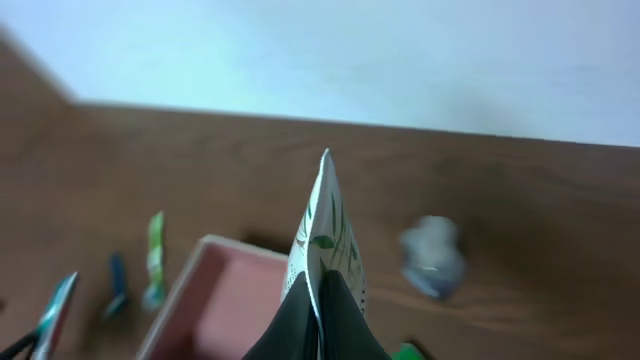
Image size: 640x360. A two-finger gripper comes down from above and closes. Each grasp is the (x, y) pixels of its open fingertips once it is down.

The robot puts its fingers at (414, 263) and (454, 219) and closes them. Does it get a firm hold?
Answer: Yes

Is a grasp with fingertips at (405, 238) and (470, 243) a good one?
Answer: Yes

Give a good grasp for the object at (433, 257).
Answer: [[420, 215], [468, 256]]

